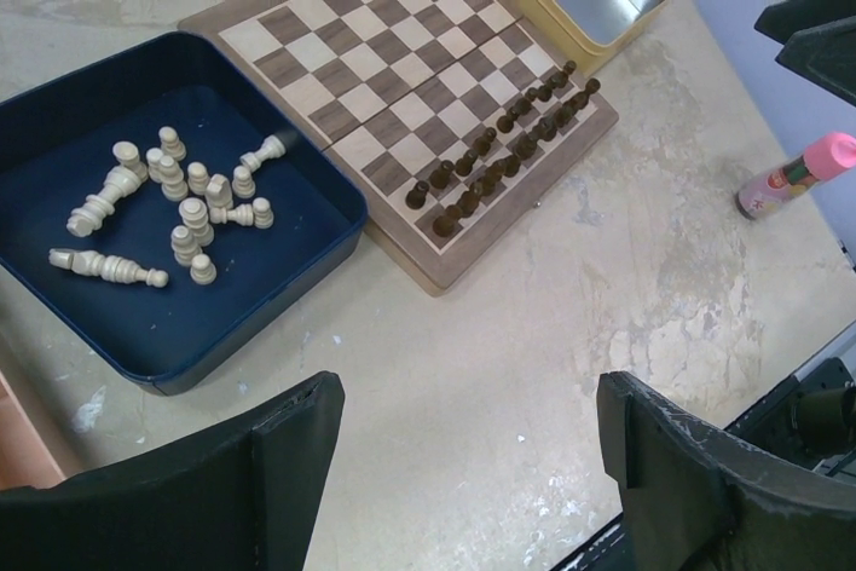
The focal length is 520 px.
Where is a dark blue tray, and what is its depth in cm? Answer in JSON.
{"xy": [162, 333], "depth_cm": 34.4}
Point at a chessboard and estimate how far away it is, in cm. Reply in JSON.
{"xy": [391, 75], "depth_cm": 44.8}
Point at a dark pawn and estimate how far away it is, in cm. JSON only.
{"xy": [418, 194], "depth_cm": 40.5}
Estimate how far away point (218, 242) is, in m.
0.38
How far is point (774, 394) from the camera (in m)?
0.54
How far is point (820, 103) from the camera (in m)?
0.68
